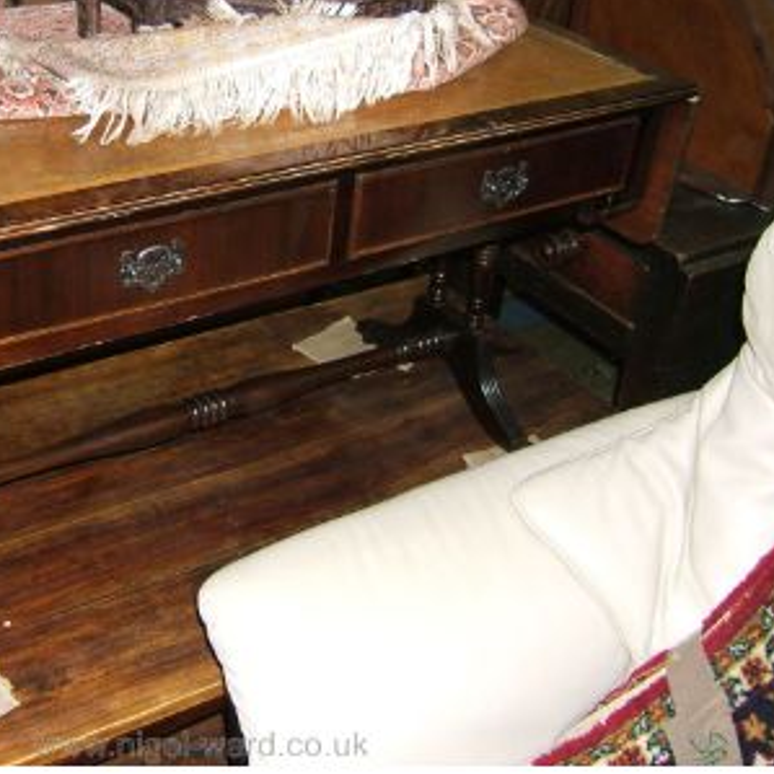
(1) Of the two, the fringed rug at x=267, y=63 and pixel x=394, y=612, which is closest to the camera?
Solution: pixel x=394, y=612
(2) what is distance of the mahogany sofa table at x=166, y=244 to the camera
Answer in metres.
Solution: 1.684m
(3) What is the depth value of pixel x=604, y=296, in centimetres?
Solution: 234.1cm
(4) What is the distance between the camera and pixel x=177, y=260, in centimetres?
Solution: 170.1cm
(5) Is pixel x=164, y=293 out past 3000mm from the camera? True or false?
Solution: false
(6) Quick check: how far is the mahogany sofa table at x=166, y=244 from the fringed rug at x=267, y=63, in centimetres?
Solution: 22.8cm
